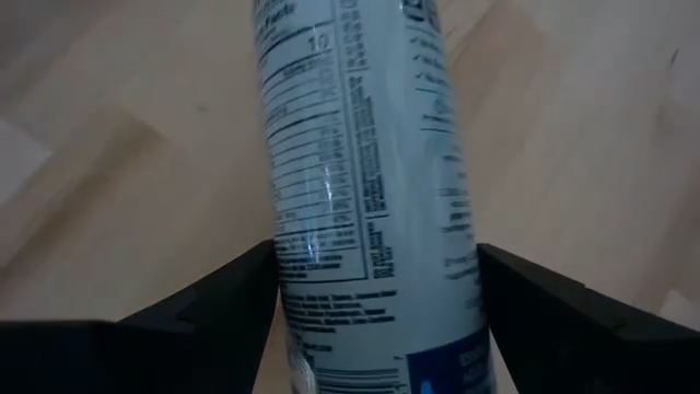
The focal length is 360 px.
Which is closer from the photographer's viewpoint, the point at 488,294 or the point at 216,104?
the point at 488,294

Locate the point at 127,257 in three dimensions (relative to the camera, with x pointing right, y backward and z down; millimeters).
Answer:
(-78, -121, 20)

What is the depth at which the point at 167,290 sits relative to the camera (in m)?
0.123

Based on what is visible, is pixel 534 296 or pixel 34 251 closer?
pixel 534 296

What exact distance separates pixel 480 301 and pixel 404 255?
2.7 cm

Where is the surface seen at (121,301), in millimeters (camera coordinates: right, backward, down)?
(-79, -120, 34)

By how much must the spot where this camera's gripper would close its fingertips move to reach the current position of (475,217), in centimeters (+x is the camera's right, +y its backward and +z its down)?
(4.1, -3.7, -1.2)

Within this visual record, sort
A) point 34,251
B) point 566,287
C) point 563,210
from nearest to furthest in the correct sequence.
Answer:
point 566,287
point 34,251
point 563,210

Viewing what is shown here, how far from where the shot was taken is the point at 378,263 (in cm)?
7.9

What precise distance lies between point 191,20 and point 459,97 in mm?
111

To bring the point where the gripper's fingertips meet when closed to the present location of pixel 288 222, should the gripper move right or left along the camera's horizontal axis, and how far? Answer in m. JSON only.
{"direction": "left", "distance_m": 0.026}

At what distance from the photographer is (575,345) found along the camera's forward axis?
0.068 metres

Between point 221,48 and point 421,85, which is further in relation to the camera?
point 221,48

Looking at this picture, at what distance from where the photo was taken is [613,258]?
6.17 inches

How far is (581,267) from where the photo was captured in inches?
6.04

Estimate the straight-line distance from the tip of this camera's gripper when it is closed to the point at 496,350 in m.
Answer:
0.071

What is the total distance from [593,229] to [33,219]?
218 millimetres

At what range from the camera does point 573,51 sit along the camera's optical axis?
0.164 meters

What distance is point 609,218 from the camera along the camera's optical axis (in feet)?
0.520

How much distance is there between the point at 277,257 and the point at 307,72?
0.048m

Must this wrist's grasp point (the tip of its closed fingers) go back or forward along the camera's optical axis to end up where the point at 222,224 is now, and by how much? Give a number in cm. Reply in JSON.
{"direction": "forward", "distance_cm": 1.9}

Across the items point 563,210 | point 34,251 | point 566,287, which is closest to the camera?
point 566,287

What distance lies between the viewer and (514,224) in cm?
15.0

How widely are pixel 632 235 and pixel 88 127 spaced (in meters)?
0.228

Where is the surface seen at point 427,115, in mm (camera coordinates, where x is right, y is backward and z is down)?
(18, -84, -20)

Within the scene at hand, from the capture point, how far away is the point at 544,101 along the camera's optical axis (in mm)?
158

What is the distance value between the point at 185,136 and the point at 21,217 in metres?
0.059
